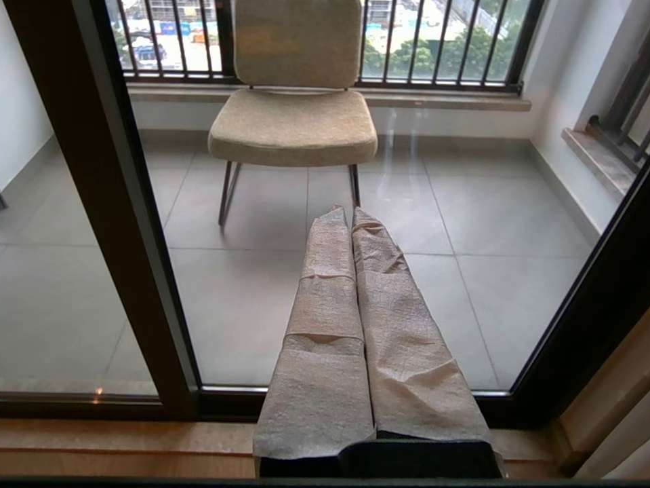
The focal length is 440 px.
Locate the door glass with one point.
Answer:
(255, 284)

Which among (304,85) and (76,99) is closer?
(76,99)

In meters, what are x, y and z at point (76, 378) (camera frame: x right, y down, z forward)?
(-0.688, 0.372, 1.188)

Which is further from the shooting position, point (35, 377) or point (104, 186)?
point (35, 377)

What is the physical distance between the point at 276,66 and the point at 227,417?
1.246 metres

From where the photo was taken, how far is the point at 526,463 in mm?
1083

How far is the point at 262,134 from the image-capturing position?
1480 mm

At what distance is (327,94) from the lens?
175.2 cm

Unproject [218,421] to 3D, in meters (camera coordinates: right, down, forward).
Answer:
(-0.278, 0.464, 1.135)

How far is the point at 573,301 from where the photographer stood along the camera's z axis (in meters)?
0.870

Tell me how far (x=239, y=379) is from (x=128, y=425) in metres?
0.299

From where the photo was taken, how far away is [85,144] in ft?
2.025

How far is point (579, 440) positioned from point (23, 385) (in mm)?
1398

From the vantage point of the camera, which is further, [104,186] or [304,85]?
[304,85]

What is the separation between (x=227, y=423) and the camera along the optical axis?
3.718ft

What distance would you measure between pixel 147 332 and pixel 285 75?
46.02 inches

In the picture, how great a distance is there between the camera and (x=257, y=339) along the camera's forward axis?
50.44 inches

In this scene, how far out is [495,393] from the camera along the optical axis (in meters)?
1.153
